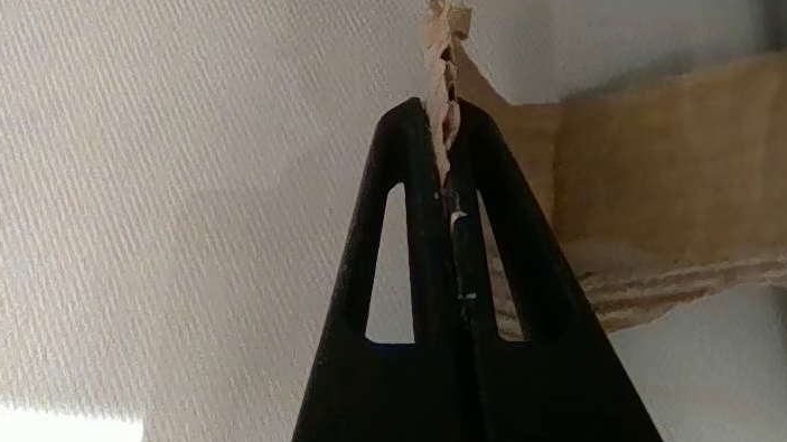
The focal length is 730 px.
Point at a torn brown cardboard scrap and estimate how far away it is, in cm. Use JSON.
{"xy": [686, 169], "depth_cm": 14.2}
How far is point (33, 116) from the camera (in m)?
0.150
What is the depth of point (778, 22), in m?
0.165
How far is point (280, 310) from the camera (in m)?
0.139
